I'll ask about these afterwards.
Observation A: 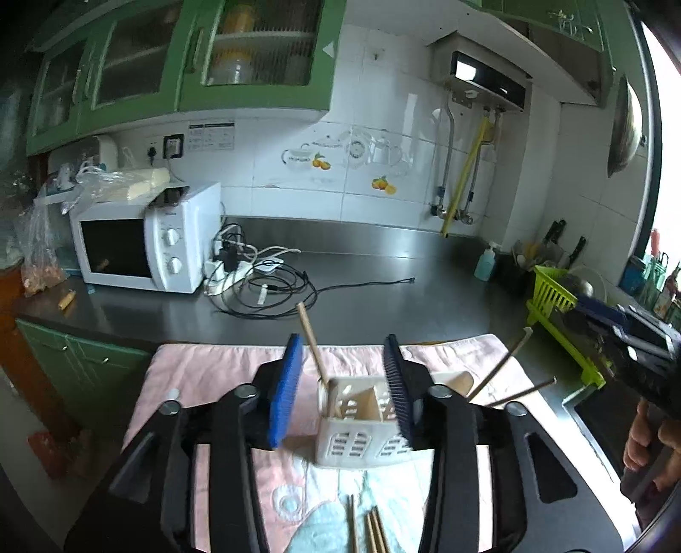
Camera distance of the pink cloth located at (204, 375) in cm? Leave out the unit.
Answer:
39.0
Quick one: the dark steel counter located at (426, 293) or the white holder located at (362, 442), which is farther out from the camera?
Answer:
dark steel counter
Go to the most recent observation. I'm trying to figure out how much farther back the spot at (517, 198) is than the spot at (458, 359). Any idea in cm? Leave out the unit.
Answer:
34.8
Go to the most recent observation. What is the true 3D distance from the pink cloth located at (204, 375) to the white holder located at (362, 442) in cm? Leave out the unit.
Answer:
29.9
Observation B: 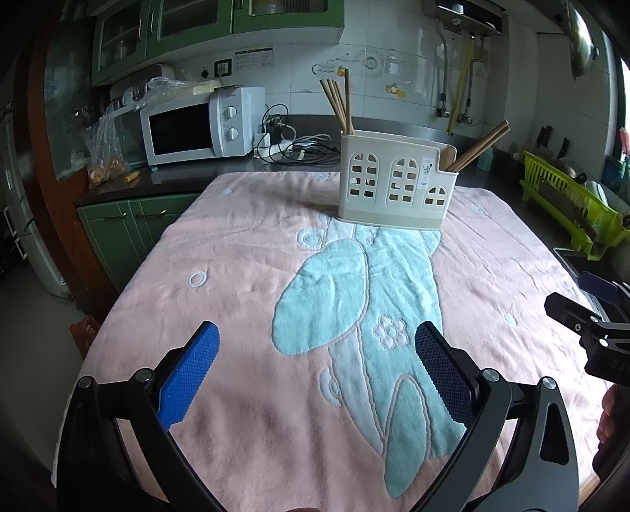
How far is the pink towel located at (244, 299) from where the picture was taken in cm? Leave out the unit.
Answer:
25.8
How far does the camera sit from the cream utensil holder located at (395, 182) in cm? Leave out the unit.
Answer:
34.4
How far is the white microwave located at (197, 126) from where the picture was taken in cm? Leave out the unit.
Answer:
67.0
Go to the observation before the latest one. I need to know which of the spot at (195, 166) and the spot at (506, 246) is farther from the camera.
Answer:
spot at (506, 246)
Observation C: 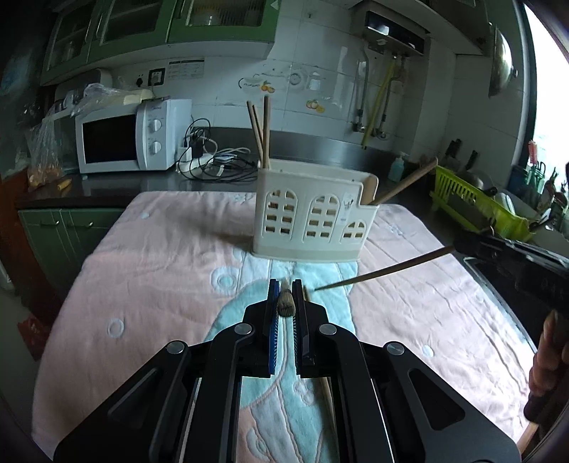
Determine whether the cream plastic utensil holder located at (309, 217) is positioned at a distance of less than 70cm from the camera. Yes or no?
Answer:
Yes
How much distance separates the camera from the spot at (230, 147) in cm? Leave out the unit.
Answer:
96.1
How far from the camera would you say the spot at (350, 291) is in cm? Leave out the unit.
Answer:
31.1
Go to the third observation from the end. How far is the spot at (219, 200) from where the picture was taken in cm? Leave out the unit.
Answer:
76.1
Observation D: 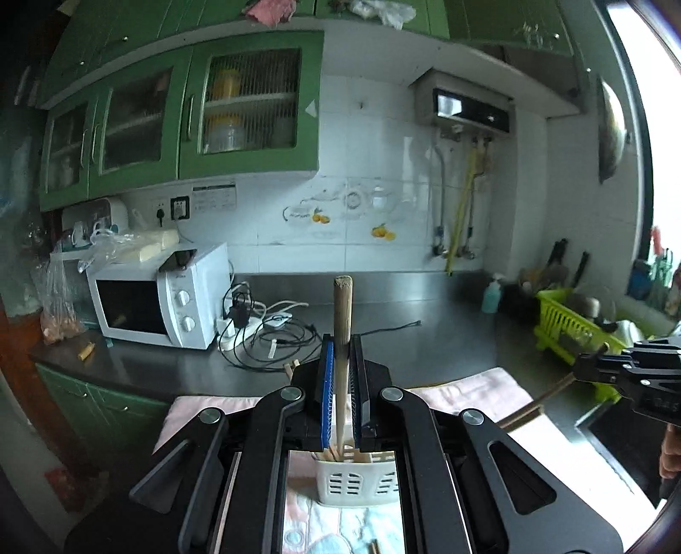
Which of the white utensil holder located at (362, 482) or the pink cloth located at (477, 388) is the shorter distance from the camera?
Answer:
white utensil holder
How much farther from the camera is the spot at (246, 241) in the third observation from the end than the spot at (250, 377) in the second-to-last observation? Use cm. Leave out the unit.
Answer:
15.7
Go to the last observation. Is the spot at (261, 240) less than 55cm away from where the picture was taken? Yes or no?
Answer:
No
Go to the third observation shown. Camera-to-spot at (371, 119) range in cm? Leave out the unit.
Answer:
99.1
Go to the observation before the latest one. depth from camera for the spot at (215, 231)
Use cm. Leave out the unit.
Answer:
38.6
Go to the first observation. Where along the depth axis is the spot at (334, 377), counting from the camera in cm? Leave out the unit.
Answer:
27.3
